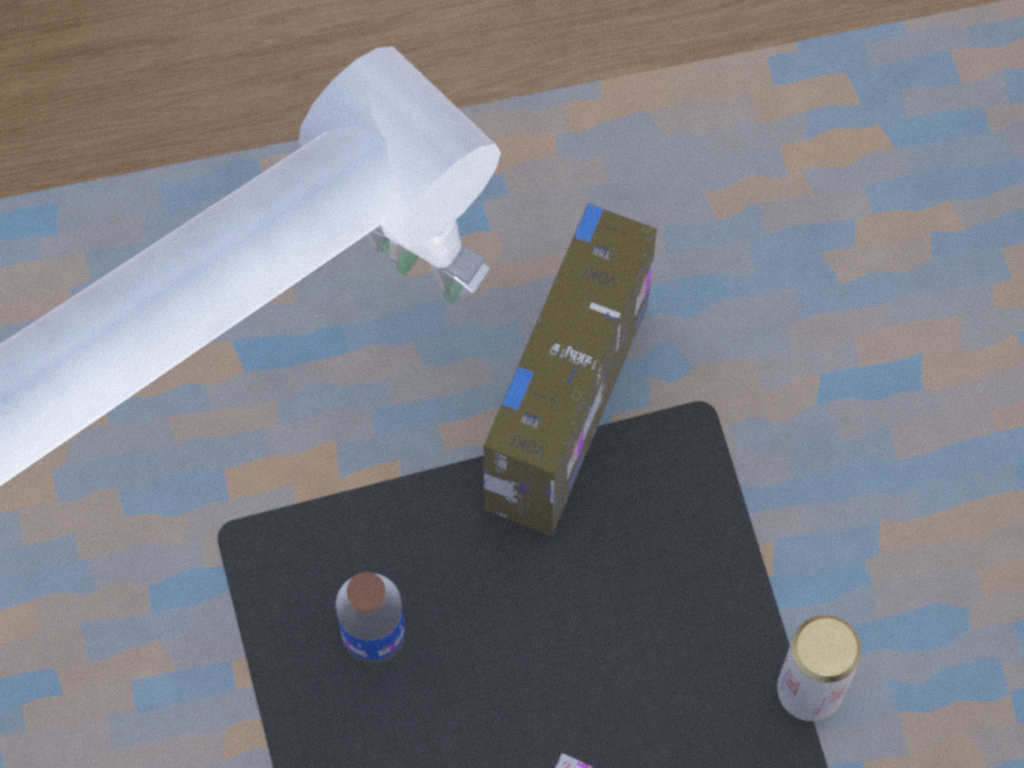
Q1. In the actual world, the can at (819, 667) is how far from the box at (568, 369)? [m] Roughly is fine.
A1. 0.3 metres

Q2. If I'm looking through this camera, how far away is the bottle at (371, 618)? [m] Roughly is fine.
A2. 2.2 metres

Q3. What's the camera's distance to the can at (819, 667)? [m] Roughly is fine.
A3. 2.2 metres

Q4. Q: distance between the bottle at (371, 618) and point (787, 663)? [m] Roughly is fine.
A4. 0.3 metres

